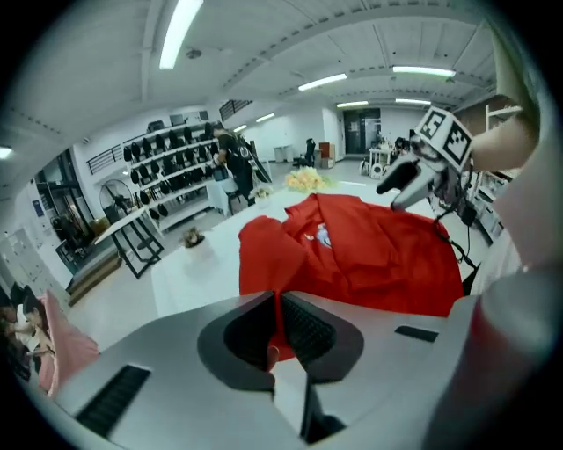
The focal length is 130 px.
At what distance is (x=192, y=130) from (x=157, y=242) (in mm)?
2218

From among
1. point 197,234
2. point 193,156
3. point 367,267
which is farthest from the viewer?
point 193,156

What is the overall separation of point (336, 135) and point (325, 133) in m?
0.975

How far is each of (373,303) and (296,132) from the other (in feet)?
20.216

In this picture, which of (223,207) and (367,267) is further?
(223,207)

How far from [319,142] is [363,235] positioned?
5.498 metres

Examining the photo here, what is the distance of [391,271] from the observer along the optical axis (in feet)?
0.519

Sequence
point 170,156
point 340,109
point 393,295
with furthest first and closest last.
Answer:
1. point 340,109
2. point 170,156
3. point 393,295

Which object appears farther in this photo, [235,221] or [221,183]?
[221,183]

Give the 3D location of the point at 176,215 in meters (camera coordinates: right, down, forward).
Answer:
(-2.168, -0.195, 2.396)

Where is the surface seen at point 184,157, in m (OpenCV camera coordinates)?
(-1.836, -1.312, 2.091)

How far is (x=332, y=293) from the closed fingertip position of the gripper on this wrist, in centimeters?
9.2

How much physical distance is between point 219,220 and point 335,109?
640.7 centimetres

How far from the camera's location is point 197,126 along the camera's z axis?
2.015 m

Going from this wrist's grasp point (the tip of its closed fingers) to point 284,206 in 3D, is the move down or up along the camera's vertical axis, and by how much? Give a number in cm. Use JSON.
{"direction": "up", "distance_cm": 12.1}

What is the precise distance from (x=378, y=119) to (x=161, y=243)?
331.33 inches

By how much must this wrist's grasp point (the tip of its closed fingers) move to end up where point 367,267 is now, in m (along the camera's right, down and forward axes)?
(0.125, 0.011, 0.063)

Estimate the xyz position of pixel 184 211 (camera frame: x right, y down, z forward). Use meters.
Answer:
(-2.032, -0.293, 2.494)

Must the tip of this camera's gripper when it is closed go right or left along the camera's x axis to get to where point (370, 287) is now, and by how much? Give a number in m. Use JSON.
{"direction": "right", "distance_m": 0.118}

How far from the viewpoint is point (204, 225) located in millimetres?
2227

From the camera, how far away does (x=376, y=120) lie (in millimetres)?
4106

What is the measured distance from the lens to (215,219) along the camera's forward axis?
2353 millimetres

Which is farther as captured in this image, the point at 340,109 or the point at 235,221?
the point at 340,109

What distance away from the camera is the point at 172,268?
270 millimetres

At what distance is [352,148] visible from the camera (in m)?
5.449

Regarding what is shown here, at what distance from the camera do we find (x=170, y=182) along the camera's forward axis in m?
2.065

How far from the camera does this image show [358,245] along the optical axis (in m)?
0.220
